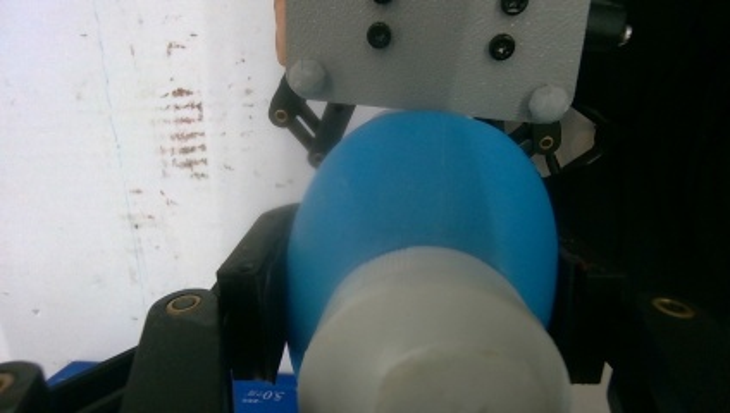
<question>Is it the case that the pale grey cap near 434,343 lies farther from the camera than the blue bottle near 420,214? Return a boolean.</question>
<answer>false</answer>
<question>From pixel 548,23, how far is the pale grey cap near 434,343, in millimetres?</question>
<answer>approx 101 mm</answer>
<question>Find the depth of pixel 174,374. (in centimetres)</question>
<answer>5.4 cm.</answer>
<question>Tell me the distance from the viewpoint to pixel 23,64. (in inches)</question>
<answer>The depth is 11.9 in.</answer>
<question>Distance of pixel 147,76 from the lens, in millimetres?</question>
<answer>That's 303 mm.</answer>
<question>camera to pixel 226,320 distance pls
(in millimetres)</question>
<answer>The camera is 73 mm from pixel 226,320.</answer>
